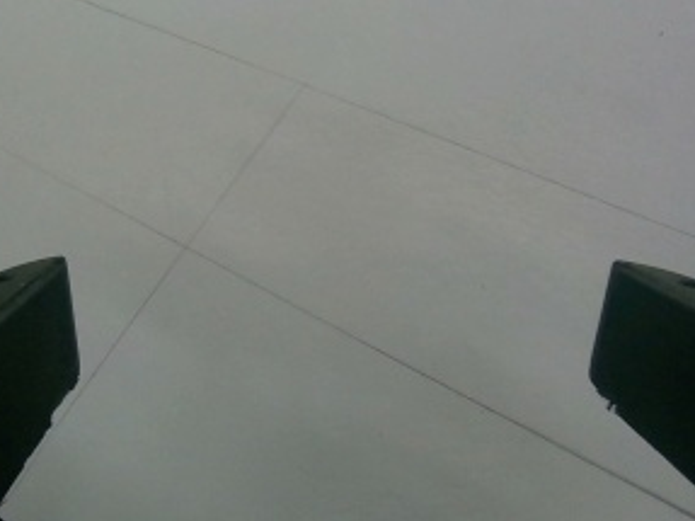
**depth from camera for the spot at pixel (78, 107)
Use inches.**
~8.9 inches

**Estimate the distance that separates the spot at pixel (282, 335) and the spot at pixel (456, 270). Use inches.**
~2.7 inches

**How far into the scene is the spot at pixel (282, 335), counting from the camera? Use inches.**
~7.3 inches

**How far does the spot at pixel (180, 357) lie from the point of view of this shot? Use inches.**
~7.2 inches

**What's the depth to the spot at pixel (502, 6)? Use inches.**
~10.0 inches

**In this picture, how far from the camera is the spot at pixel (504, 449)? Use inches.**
~6.8 inches

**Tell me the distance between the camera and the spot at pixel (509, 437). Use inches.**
~6.9 inches

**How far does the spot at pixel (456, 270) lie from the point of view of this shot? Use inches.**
~7.8 inches

